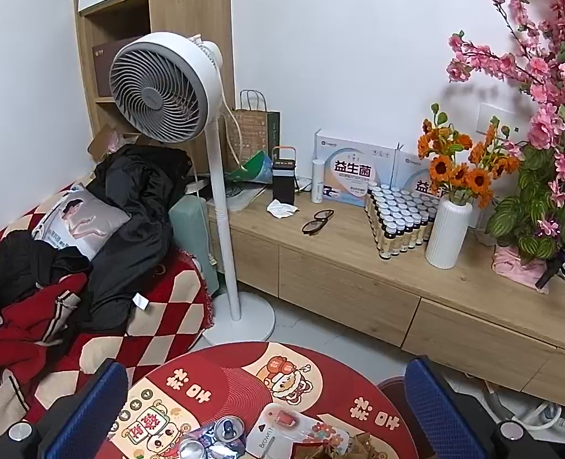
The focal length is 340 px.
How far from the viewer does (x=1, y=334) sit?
64.0 centimetres

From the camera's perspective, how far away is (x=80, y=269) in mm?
841

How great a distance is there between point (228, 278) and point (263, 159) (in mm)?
423

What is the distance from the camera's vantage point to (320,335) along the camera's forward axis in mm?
1259

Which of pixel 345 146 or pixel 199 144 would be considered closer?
pixel 345 146

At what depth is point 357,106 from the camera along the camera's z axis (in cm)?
109.6

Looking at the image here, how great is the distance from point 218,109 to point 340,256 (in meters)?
0.508

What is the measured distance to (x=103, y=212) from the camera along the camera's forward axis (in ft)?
3.134

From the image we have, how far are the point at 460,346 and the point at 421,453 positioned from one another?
320 millimetres

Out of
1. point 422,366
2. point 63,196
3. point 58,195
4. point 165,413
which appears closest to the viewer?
point 422,366

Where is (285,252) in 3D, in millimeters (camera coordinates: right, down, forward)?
(9, 68, 1020)

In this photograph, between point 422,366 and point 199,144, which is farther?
point 199,144

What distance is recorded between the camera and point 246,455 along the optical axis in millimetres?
484

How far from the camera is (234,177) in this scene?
3.785 feet

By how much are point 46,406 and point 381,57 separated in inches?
54.84

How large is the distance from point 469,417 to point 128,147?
1.210 m

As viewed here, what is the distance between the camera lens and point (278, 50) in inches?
44.31

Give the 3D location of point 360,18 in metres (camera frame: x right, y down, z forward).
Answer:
(0.257, -0.683, 0.932)

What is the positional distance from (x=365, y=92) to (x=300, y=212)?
46.6 centimetres

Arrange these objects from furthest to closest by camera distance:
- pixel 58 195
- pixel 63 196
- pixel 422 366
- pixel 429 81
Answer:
1. pixel 58 195
2. pixel 63 196
3. pixel 429 81
4. pixel 422 366

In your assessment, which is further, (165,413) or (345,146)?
(345,146)

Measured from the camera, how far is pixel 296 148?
1.298m

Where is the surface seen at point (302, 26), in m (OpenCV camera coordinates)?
(0.079, -0.707, 1.037)
